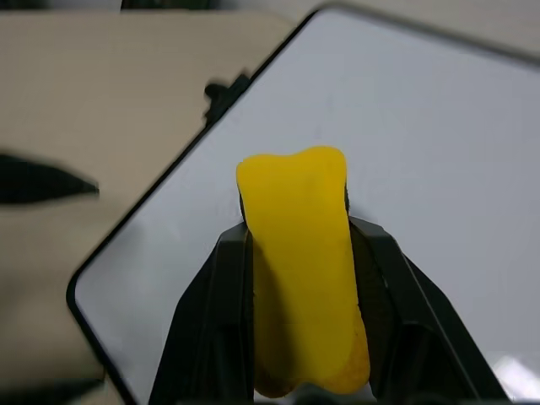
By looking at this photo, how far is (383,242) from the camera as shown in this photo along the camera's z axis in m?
0.081

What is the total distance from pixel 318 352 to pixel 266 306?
0.67 inches

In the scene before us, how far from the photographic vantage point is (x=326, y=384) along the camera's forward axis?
0.080m

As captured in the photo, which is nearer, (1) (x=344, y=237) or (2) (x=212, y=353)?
(2) (x=212, y=353)

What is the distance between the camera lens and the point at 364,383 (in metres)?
0.079

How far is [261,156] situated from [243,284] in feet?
0.168

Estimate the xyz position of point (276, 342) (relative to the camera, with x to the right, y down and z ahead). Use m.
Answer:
(0.003, 0.036, 0.085)

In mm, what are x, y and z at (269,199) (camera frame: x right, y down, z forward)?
(1, -1, 99)

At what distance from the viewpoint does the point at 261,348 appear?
0.085 metres

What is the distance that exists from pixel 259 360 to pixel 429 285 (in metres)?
0.045

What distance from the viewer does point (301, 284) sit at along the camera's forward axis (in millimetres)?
88

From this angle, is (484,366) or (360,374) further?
(360,374)

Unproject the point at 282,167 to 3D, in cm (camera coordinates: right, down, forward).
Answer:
(0.5, -1.1, 10.5)

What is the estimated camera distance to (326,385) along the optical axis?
0.263ft

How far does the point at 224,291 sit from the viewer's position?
0.222 feet

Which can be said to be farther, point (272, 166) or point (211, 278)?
point (272, 166)

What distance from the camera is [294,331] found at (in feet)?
0.276

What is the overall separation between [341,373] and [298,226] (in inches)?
1.51

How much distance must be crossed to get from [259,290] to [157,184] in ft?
0.266

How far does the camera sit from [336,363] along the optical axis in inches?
3.14

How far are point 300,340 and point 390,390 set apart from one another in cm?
2.3
